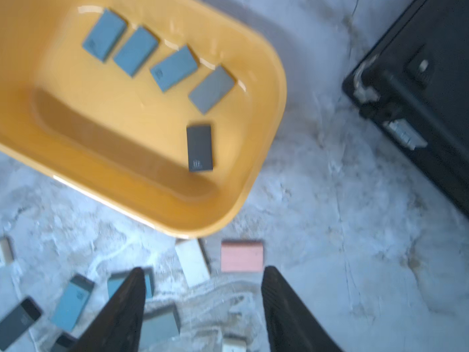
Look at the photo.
Question: What's the lateral misalignment of the pink eraser at (242, 255) relative to the jaws?
Answer: right 3.8 cm

Question: How far away from the fingertips is the black eraser at (199, 148)?
Answer: around 14.4 cm

Question: Looking at the image, is the storage box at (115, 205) situated on the gripper's left or right?
Answer: left

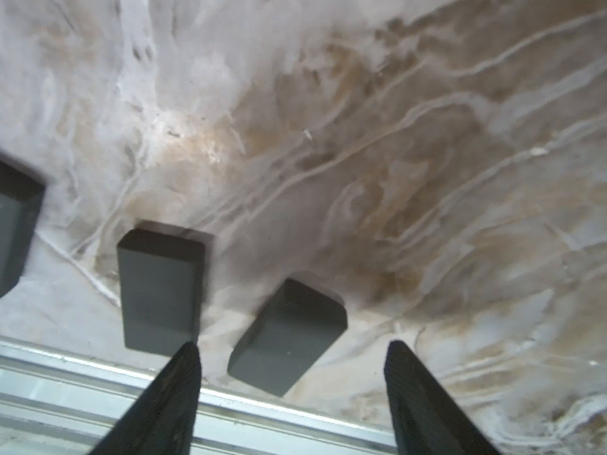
Question: What's the lateral misalignment of the dark eraser relative to the jaws?
Answer: left 0.4 cm

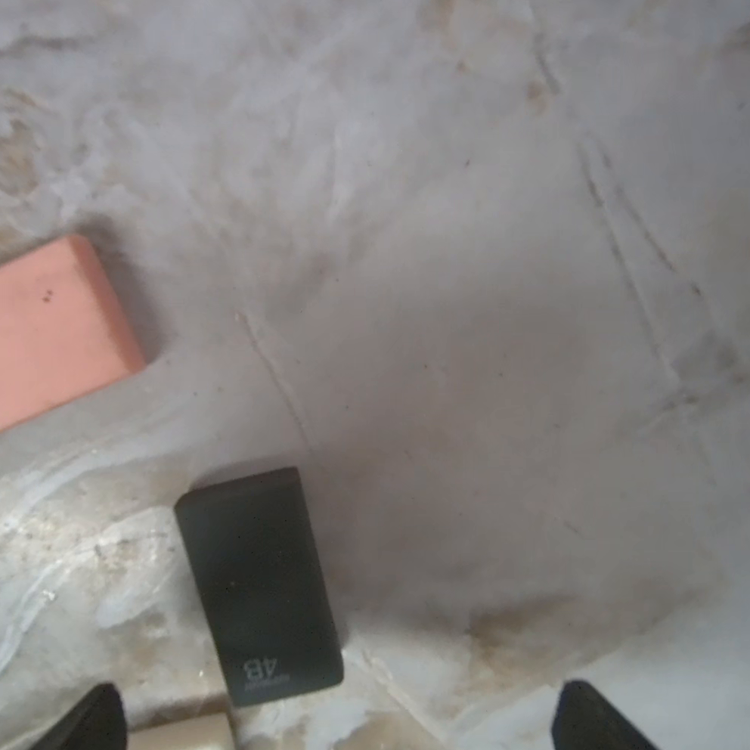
Question: What's the lateral misalignment of the black eraser at (262, 585) relative to the jaws?
Answer: left 1.7 cm

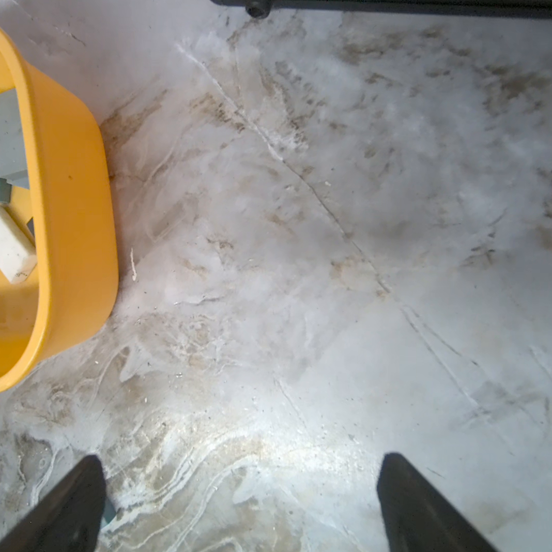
Question: What's the lateral misalignment of the storage box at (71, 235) relative to the jaws?
Answer: left 8.1 cm

